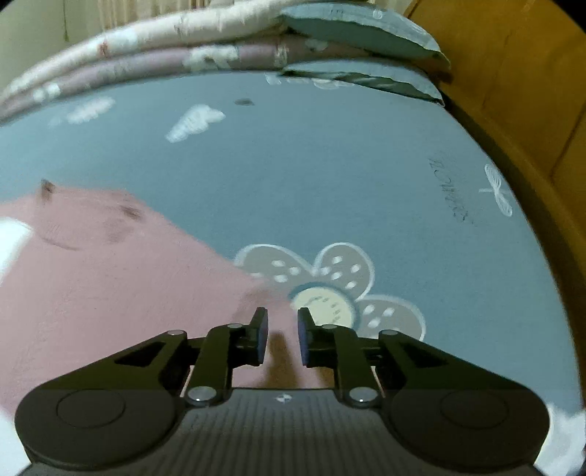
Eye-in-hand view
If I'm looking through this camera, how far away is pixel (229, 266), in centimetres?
20.9 centimetres
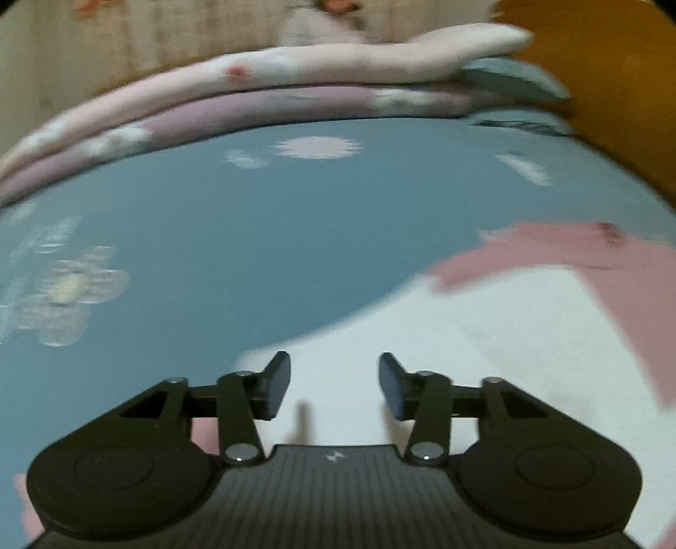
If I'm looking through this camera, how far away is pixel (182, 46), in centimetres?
144.4 centimetres
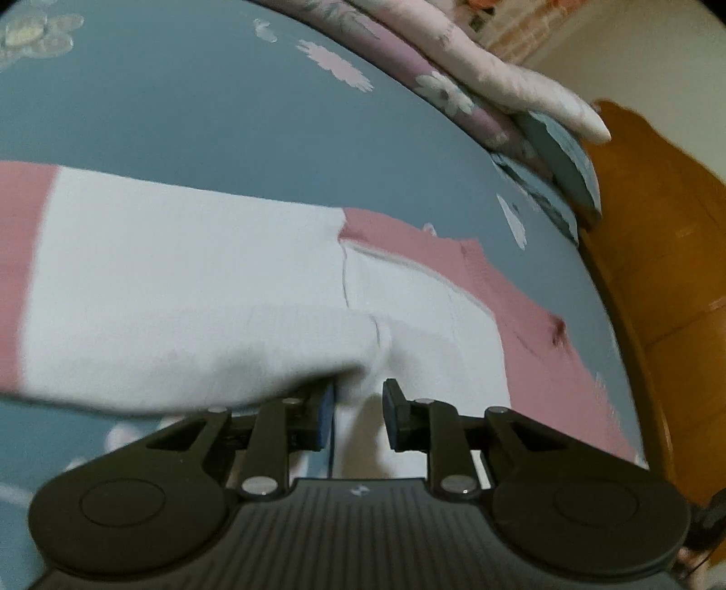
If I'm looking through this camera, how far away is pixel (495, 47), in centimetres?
153.6 centimetres
